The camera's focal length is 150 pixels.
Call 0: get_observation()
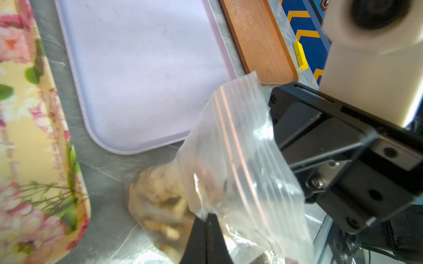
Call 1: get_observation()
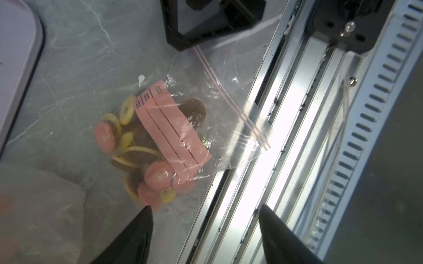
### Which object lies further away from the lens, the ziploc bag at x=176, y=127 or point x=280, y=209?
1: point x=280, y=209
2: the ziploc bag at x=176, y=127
1

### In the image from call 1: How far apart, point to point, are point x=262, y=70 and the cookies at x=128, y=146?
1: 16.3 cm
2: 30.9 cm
1

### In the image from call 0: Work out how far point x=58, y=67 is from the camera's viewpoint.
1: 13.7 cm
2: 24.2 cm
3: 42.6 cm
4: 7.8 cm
1

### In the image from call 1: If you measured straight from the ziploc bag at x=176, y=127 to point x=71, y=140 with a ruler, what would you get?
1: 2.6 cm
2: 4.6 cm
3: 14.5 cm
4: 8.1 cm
3

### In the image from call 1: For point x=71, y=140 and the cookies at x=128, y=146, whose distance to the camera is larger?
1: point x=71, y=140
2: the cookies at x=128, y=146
1

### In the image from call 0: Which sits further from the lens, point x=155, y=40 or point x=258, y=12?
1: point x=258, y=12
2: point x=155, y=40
1

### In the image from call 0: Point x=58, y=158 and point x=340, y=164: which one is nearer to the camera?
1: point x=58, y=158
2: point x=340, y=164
2

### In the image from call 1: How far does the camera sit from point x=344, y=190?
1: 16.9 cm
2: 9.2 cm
1

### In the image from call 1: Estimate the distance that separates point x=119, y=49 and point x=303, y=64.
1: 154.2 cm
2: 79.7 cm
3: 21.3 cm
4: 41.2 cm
3

